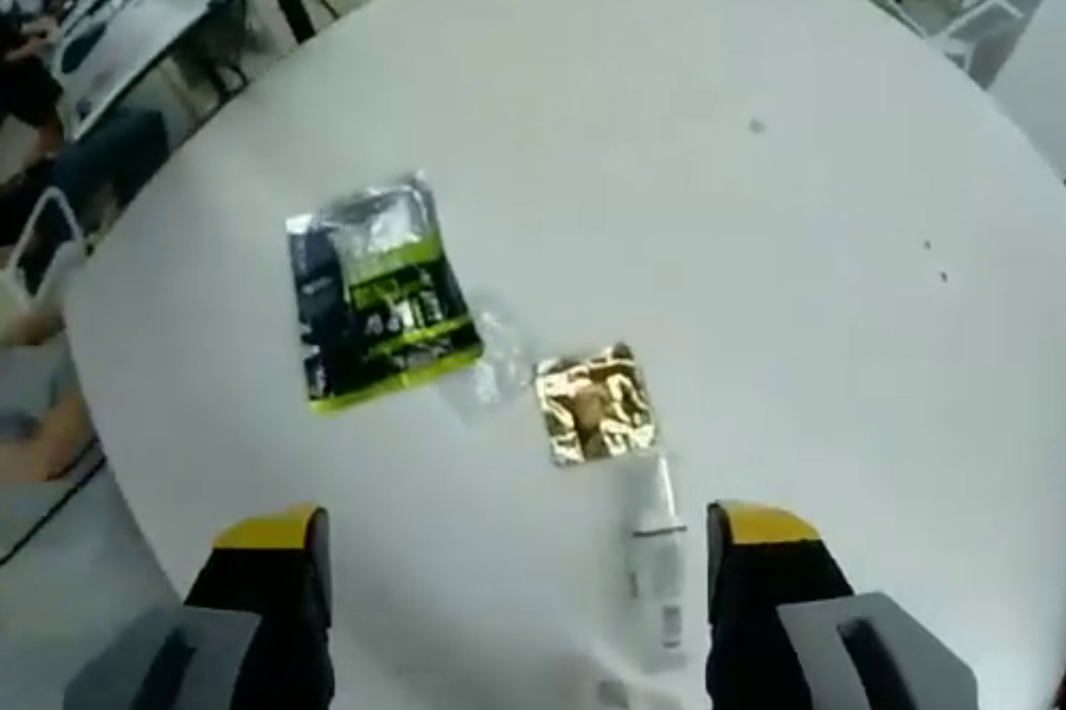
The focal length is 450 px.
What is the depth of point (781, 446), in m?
0.237
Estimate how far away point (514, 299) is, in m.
0.287
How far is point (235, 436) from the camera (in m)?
0.262
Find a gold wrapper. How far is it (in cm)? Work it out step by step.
Position in the image: (593, 397)
Edge pixels: (543, 417), (647, 392)
Size in pixels = √((647 - 543)² + (417 - 392)²) = 107 px
Actual size ≈ 6.3 cm
Depth = focal length · actual size / size in pixels = 450 · 6.3 / 107 = 26.5 cm
